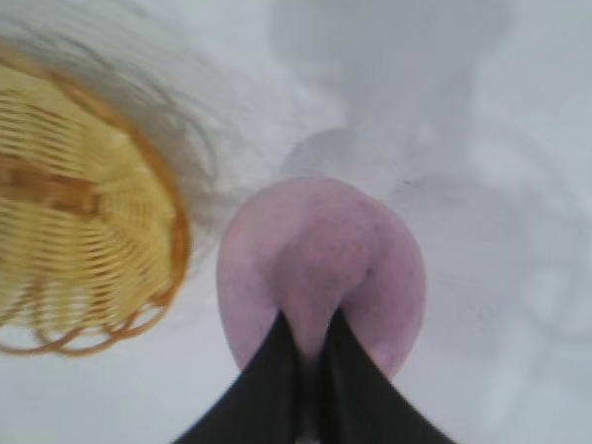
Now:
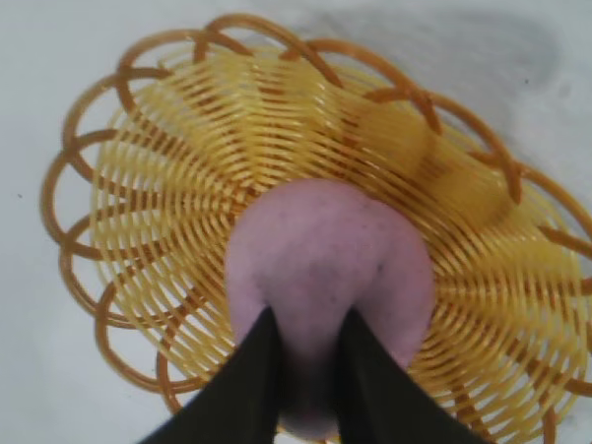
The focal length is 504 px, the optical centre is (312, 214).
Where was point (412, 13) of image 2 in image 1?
out of view
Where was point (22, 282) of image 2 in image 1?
out of view
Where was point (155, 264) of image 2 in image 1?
out of view
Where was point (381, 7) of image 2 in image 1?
out of view
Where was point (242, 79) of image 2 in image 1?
out of view
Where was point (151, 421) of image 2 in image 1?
out of view
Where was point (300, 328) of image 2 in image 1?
moved
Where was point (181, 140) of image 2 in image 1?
out of view
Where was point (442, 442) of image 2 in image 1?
on the gripper
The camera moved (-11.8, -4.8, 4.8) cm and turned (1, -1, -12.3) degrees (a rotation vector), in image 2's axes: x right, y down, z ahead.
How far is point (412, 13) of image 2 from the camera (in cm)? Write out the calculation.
Match in image 1: out of view, so can't triangulate
Estimated depth: about 15.8 cm
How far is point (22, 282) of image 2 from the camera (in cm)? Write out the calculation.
Match in image 1: out of view, so can't triangulate
Estimated depth: about 21.1 cm
